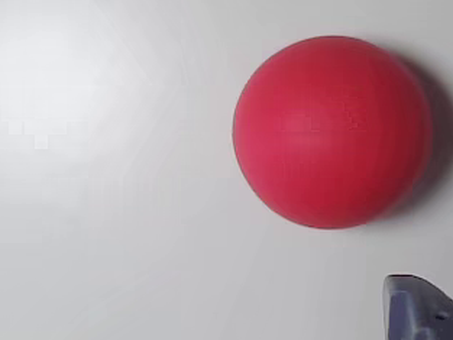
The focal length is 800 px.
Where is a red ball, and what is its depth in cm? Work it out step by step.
Location: (332, 130)
Endpoints: (233, 133), (432, 133)
Apparent size = 432 - 233 = 199 px
True size ≈ 6.0 cm
Depth = focal length · true size / apparent size = 800 · 6.0 / 199 = 24.1 cm
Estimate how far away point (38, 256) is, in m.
0.275
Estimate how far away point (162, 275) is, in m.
0.277
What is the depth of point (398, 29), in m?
0.279
